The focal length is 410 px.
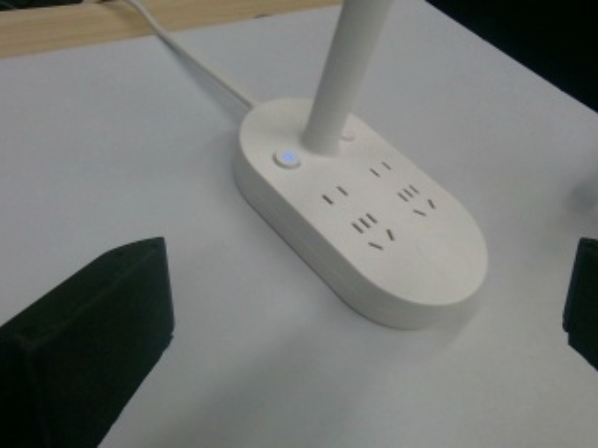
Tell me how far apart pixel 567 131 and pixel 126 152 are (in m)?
0.435

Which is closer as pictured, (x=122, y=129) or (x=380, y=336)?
(x=380, y=336)

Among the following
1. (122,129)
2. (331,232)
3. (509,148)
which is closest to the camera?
(331,232)

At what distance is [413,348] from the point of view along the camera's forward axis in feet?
0.713

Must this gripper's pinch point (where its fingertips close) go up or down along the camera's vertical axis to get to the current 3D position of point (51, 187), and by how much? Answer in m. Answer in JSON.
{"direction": "up", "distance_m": 0.026}

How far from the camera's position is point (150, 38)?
342mm

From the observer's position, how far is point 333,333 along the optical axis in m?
0.212

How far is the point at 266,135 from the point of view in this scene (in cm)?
25.2

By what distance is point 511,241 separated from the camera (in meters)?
0.290

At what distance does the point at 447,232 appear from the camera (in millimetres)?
235

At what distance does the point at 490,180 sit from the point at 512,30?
1.456 feet

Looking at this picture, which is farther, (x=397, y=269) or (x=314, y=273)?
(x=314, y=273)

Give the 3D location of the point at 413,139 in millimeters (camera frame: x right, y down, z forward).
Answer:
(99, -73, 341)

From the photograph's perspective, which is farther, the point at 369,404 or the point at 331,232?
the point at 331,232

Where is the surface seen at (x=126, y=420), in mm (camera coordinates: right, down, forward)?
(-70, 80, 169)

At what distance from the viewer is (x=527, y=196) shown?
329 millimetres

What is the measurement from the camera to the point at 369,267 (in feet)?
0.677

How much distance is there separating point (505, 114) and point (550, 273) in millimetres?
203

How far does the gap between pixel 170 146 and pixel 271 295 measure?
124 millimetres

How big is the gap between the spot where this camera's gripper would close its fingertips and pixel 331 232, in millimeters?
105

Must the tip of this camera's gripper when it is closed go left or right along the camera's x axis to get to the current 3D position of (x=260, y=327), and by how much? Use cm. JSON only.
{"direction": "left", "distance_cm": 3.8}

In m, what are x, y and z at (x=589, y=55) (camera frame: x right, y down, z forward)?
(0.445, -0.260, 0.584)

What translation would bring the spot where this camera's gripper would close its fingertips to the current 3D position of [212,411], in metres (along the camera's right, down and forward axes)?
(-0.056, 0.075, 0.066)

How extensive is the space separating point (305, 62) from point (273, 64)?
0.034 metres

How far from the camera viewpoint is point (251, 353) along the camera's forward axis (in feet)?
0.645

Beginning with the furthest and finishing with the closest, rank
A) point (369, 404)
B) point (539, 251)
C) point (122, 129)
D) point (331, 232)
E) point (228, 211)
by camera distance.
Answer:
point (539, 251) > point (122, 129) > point (228, 211) > point (331, 232) > point (369, 404)

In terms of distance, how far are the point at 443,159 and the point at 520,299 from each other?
132 mm
